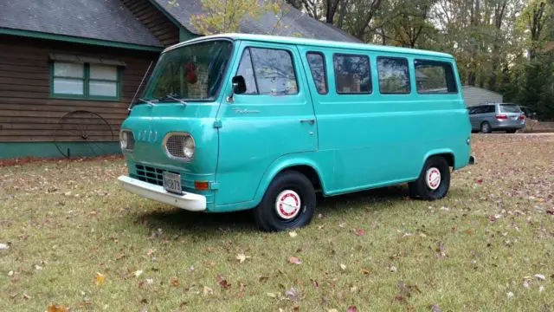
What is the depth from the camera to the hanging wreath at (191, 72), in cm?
530.5
